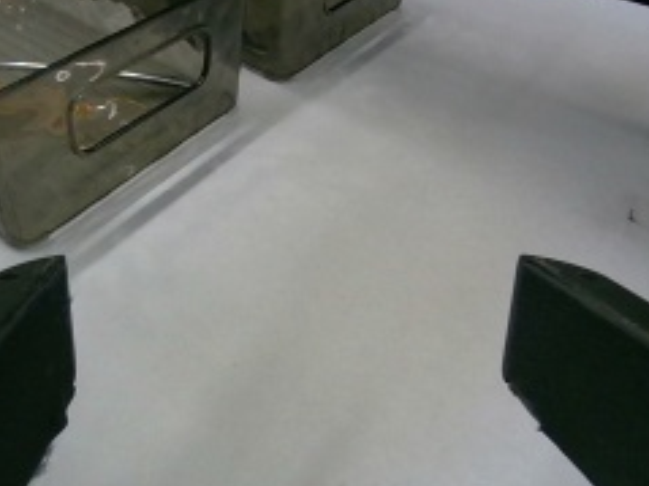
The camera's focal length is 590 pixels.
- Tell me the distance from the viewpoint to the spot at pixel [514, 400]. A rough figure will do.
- Roughly 23 centimeters from the viewpoint.
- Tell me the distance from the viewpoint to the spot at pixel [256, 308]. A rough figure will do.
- Roughly 24 centimeters from the viewpoint.
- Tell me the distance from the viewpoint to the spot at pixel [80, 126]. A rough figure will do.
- Roughly 22 centimeters from the viewpoint.
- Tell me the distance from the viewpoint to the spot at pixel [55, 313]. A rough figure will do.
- Roughly 9 centimeters from the viewpoint.
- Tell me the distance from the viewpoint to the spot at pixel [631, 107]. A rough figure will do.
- Roughly 39 centimeters from the viewpoint.
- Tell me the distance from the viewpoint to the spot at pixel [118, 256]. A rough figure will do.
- Roughly 24 centimeters from the viewpoint.
